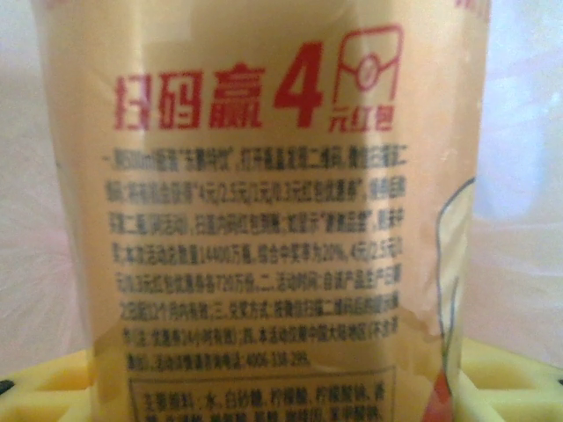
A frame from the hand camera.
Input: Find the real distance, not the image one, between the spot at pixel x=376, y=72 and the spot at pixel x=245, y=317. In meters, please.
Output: The distance is about 0.044m.
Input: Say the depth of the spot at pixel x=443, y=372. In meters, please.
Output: Estimated at 0.061m.
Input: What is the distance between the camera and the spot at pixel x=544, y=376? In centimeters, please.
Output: 6.2cm, roughly.
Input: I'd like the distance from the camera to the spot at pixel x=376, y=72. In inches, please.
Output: Its depth is about 2.1in.
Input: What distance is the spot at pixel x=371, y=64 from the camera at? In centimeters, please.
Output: 5.2cm from the camera.
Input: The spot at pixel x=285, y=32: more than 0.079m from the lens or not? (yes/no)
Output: no
